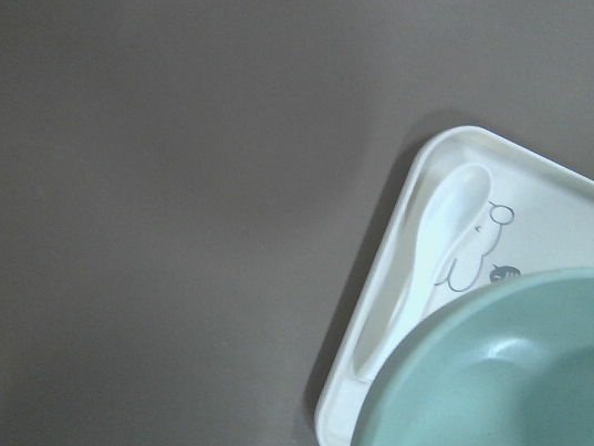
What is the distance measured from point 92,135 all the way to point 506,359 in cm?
20.5

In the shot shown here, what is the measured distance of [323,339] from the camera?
305mm

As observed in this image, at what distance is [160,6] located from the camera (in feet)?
0.80

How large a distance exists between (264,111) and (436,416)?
0.17 m

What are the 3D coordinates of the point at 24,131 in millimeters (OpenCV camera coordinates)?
(-123, -42, 236)

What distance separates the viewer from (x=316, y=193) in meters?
0.29

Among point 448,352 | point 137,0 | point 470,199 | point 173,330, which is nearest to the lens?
point 448,352

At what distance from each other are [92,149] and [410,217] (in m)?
0.17

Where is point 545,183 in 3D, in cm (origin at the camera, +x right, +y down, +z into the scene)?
(16.4, -2.6, 33.4)

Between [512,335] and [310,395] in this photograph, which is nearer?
[512,335]

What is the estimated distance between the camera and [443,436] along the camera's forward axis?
18.9cm

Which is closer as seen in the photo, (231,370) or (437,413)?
(437,413)

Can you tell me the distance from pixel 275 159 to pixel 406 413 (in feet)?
0.48

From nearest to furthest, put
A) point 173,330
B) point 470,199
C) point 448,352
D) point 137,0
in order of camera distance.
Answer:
point 448,352 < point 137,0 < point 173,330 < point 470,199

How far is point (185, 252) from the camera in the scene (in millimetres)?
270

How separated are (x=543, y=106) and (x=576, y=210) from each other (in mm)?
78

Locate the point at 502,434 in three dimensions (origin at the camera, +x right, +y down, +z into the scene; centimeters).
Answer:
(7.8, 8.0, 19.4)

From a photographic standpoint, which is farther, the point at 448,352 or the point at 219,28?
the point at 219,28

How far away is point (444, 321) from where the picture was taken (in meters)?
0.17

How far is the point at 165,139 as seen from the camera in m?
0.26

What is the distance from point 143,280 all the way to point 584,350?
0.20 metres

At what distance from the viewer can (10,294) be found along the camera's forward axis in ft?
0.81

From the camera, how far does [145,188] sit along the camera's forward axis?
10.13 inches
